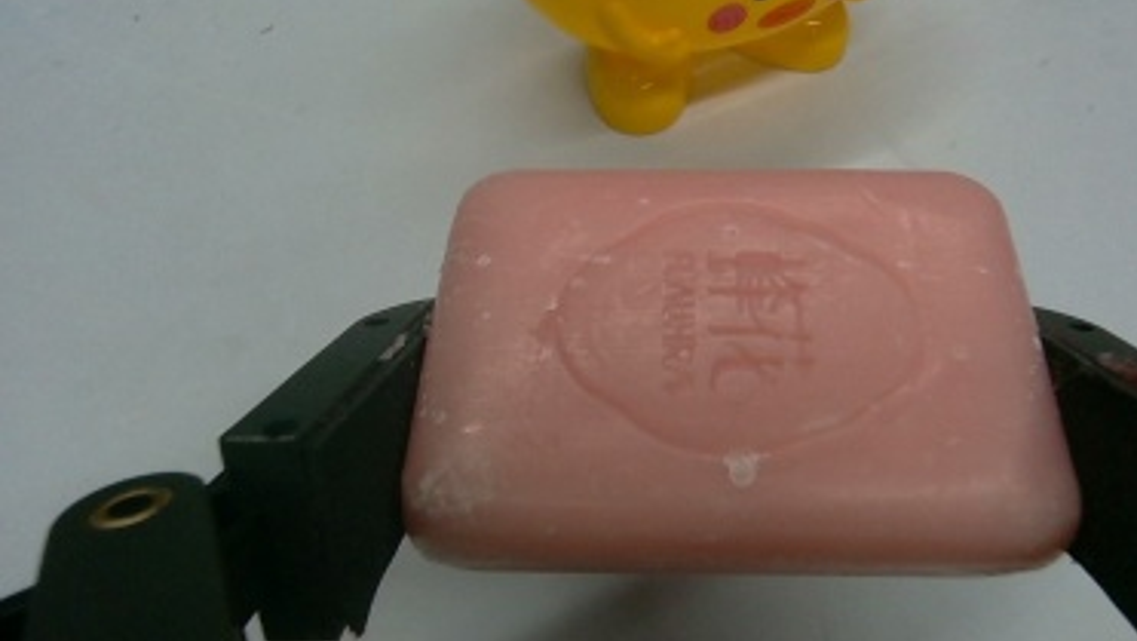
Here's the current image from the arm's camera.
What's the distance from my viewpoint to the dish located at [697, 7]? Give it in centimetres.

roughly 15.7 centimetres

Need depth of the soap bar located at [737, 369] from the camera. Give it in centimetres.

roughly 7.6 centimetres

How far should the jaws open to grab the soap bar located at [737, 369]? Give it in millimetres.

roughly 50 millimetres

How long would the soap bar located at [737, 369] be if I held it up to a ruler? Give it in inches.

roughly 2.9 inches

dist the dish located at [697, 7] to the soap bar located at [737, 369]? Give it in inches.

roughly 4.4 inches

